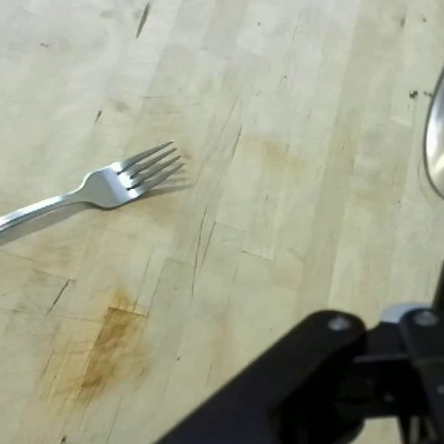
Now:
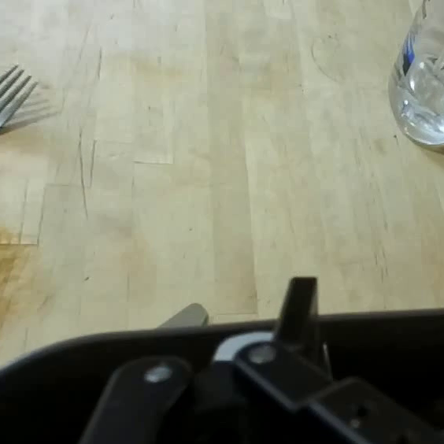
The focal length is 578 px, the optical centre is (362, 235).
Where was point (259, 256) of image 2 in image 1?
hidden
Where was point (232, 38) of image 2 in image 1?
[354, 137]
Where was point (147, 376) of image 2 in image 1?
on the gripper
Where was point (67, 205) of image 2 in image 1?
[178, 282]
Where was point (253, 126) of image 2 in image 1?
[348, 236]
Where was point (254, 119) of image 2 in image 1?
[351, 228]
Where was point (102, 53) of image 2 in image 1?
[241, 131]
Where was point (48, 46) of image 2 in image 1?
[198, 113]
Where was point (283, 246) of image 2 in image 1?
hidden
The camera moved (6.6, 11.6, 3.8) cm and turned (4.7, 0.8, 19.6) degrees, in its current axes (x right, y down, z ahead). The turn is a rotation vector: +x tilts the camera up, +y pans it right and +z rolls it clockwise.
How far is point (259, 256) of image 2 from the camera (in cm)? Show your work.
Same point in image 1: hidden, so can't triangulate
Estimated depth ≈ 35.1 cm
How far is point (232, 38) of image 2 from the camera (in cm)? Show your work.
Same point in image 1: (354, 137)
Lens distortion: small
With the camera's turn undone = (354, 137) rotated by (-4.7, -0.8, -19.6) degrees = (322, 194)
Disparity in y = 194 - 38 = 156 px
Pixels from centre = 194 - 235 = -41 px
Depth = (focal length · move down - pixels from centre · move ahead) / disparity = (578 · 11.6 - (-41) · 3.8) / 156 = (6704.8 - (-155.8)) / 156 = 6860.6 / 156 = 44.0 cm
